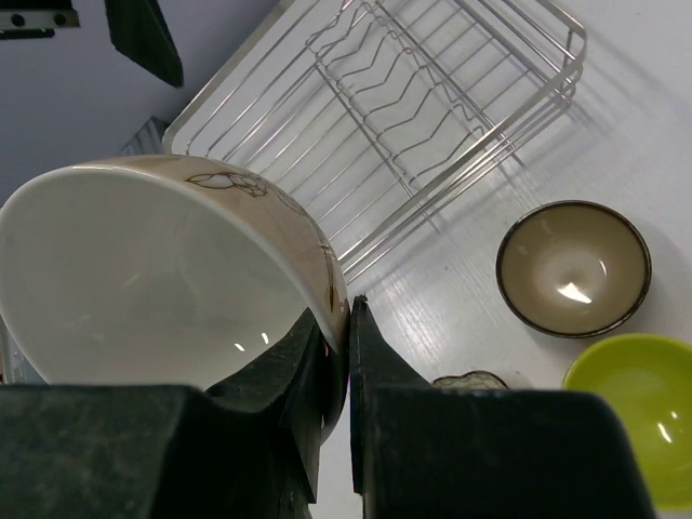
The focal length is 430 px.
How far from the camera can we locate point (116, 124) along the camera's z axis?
2.446ft

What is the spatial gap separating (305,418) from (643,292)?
0.327 meters

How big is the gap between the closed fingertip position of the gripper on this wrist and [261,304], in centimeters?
3.8

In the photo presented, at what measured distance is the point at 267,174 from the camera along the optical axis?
0.601m

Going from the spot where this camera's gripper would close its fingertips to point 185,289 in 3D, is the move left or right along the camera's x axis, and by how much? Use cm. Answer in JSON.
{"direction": "left", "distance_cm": 6.2}

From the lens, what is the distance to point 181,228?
155 mm

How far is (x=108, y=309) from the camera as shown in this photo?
0.157 m

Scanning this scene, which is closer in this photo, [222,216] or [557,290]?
[222,216]

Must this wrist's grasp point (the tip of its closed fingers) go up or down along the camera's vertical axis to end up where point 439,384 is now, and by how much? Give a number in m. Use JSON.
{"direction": "down", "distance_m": 0.101}

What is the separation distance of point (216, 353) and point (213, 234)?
5.1 centimetres

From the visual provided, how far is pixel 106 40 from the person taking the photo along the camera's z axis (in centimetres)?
62.9

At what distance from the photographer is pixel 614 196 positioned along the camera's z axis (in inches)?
15.15

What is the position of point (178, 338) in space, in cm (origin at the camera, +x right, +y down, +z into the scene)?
(-7.1, 3.3, 17.1)

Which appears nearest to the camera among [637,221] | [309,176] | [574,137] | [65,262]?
[65,262]

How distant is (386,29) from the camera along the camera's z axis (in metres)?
0.544

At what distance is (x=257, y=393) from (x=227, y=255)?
10.1 centimetres

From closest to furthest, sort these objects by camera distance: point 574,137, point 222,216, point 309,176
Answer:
point 222,216 < point 574,137 < point 309,176

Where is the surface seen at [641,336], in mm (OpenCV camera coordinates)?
(202, 55, 296)

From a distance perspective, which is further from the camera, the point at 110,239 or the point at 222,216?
the point at 110,239

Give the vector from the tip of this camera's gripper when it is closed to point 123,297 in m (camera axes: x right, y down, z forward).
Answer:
(-0.082, -0.003, 0.010)

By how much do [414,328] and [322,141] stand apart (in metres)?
0.275

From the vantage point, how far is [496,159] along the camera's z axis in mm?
445

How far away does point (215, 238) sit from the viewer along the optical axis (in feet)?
0.528

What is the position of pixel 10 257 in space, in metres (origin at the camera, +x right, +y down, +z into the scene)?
(-0.104, 0.000, 0.126)

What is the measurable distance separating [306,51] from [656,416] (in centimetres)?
58.7

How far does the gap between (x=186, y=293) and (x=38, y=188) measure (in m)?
0.067

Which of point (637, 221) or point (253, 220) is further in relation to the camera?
point (637, 221)
